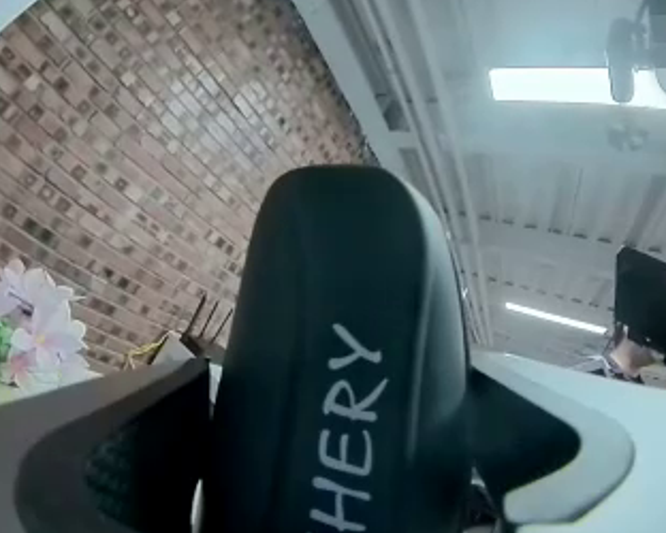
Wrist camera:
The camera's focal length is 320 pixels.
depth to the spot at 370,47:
1.858m
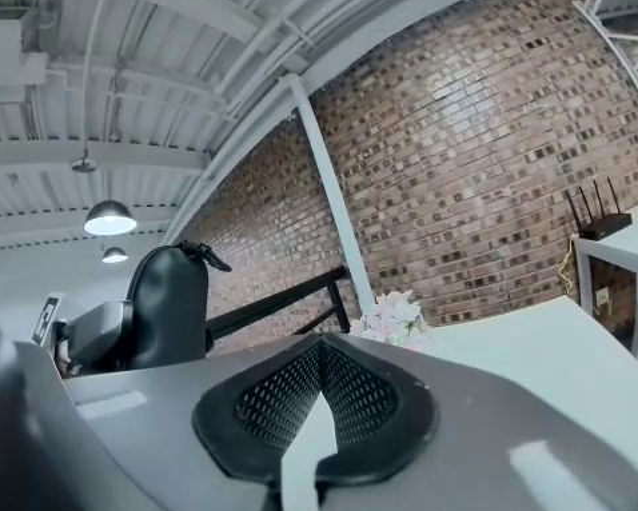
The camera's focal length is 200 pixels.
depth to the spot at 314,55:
1.237m
